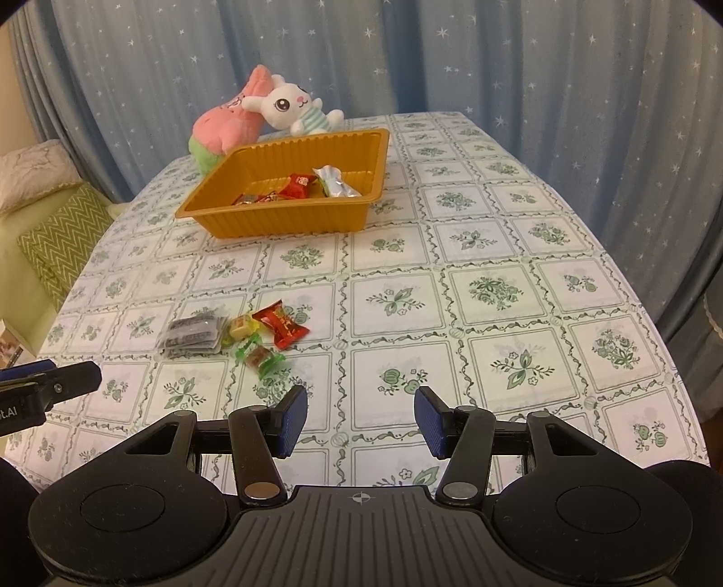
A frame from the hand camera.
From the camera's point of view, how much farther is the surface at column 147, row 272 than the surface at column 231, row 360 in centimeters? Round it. 12 cm.
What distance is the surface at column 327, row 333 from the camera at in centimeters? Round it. 31 cm.
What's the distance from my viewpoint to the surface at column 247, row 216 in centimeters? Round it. 39 cm.
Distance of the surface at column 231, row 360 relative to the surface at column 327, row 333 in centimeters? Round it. 9 cm.
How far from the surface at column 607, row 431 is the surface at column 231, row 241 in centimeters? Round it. 48 cm.
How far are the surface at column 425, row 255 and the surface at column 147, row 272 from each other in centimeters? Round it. 38 cm.
